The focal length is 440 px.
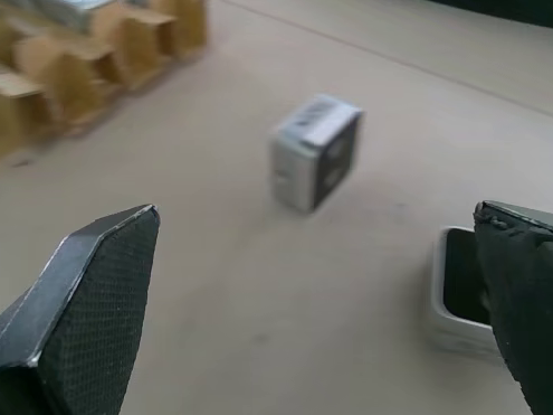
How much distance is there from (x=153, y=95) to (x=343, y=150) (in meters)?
0.14

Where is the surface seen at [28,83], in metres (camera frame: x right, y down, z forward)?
(-0.126, -0.063, 0.219)

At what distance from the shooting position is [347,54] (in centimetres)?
32.0

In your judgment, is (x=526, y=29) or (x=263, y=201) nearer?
(x=263, y=201)

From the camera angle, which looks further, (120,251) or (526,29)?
(526,29)

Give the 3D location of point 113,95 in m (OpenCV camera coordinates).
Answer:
(-0.105, -0.072, 0.278)

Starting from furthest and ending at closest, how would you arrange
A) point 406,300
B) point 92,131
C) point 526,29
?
1. point 526,29
2. point 92,131
3. point 406,300

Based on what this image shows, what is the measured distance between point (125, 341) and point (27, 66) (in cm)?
20.6

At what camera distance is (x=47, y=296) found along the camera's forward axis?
6.3cm

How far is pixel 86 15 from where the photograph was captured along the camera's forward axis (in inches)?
9.75

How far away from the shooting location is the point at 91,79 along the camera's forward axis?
0.793ft

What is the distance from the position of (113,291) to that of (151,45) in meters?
0.23

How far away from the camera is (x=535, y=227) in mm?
79

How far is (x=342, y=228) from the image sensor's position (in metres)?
0.21

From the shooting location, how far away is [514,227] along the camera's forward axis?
8.5 centimetres

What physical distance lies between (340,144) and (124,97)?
155mm

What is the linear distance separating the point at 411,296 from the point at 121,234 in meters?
0.13

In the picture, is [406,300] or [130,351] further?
[406,300]

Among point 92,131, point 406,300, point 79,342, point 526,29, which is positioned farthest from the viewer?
point 526,29

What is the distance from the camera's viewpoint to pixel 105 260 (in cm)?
7.3

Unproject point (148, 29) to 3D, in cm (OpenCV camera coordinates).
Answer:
(-7.9, -10.9, 26.3)

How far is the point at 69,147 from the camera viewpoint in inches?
9.67

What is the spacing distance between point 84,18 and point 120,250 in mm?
222
